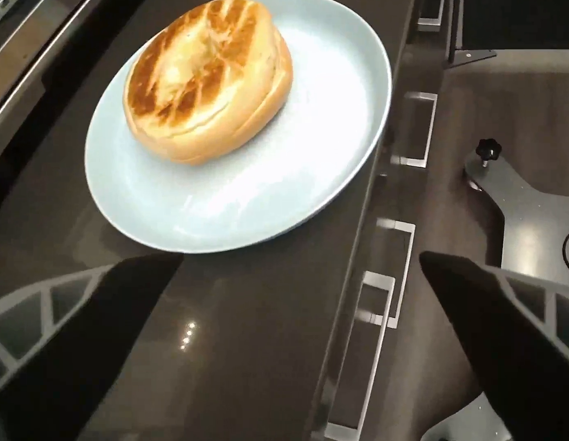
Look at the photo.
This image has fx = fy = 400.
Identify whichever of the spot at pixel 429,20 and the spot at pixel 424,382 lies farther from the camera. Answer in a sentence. The spot at pixel 424,382 lies farther out.
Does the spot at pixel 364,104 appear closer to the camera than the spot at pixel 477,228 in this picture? yes
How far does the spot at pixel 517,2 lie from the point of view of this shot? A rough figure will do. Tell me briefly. About 95 cm from the camera.
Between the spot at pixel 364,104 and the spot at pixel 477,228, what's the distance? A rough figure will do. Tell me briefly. Just about 90 cm.
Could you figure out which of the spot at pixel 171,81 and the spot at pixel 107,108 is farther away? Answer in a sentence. The spot at pixel 107,108 is the farther one.
